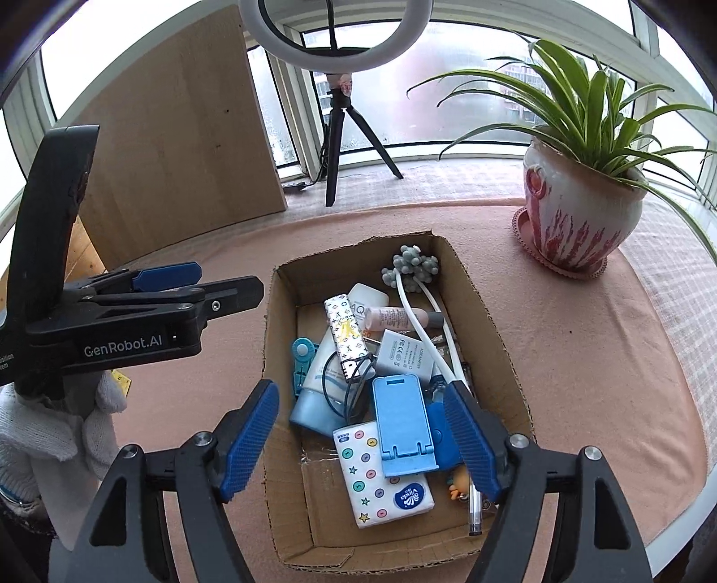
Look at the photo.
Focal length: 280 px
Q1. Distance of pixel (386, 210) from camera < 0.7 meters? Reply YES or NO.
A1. YES

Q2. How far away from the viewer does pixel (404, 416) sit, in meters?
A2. 0.170 meters

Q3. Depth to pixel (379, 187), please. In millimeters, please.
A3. 421 millimeters

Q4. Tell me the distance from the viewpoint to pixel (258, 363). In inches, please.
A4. 10.0 inches

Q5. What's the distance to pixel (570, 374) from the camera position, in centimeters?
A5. 19.1 centimeters

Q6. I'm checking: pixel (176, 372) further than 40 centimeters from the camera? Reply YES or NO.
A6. NO

